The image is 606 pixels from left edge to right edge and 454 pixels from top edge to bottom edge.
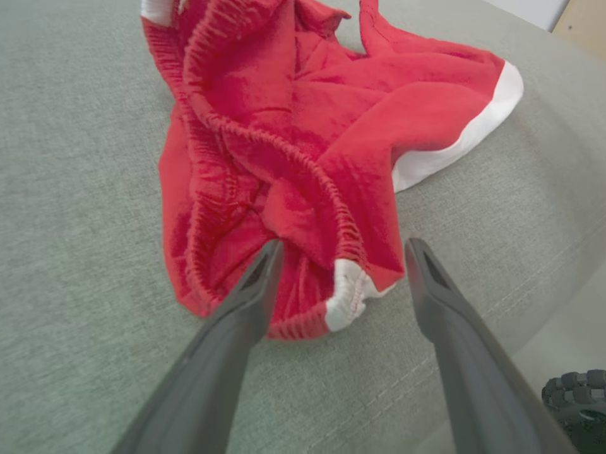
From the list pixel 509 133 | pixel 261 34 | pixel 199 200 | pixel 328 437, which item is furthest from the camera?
pixel 509 133

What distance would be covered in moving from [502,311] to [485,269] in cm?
2.3

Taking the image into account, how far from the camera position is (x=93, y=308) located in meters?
0.119

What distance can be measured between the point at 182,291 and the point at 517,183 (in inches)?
8.45

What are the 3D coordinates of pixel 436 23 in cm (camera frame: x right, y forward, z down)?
(15.7, 34.8, -24.2)

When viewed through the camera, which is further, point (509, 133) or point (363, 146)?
point (509, 133)

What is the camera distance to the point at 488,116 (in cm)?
18.7

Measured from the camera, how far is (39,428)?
9.7 cm

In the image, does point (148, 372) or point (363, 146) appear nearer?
point (148, 372)

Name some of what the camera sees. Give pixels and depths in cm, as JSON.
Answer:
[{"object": "grey fabric cushion", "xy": [30, 188], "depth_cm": 14.3}]

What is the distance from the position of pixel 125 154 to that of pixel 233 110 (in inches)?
2.34

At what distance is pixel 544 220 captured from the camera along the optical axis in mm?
177

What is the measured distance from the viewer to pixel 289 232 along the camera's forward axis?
12.7 cm

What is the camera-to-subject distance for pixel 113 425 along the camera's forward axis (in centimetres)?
9.9

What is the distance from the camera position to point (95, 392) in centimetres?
10.4

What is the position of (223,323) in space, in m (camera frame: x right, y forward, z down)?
(-0.019, 0.078, 0.024)

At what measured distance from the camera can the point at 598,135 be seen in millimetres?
252

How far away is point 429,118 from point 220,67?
0.366 feet
